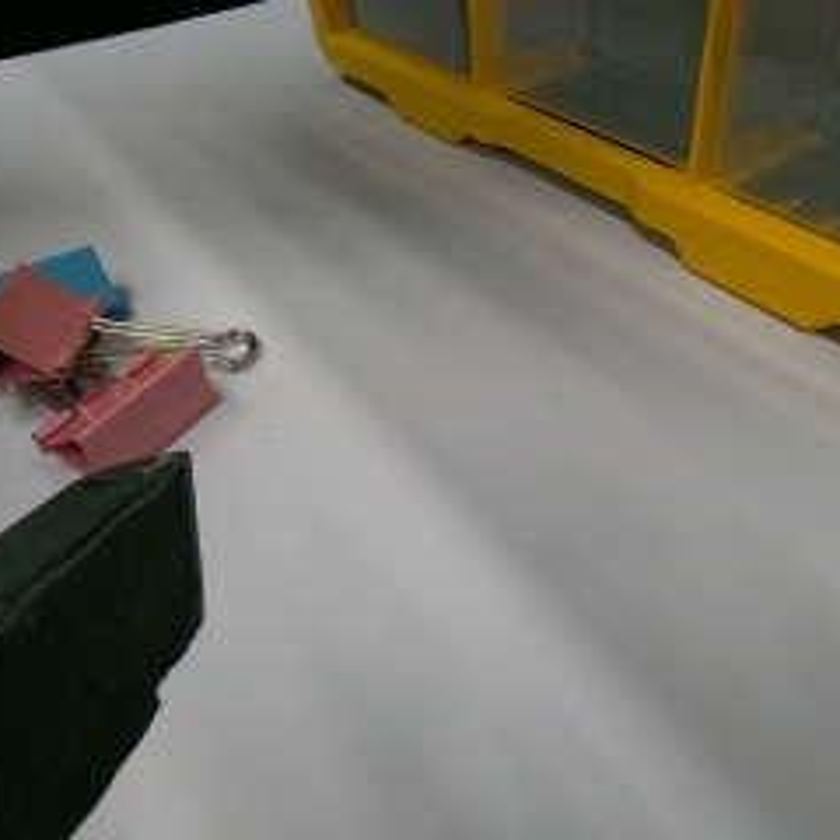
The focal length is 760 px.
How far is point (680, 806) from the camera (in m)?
0.136
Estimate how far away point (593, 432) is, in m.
0.206
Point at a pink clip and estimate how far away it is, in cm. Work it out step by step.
Location: (134, 411)
Edge pixels: (68, 462), (201, 366)
Apparent span = sqrt((201 - 68)**2 + (462 - 366)**2) = 164 px
Physical span ~ 4.3 cm
Depth = focal length * physical span / apparent span = 760 * 4.3 / 164 = 19.9 cm
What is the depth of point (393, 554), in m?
0.181
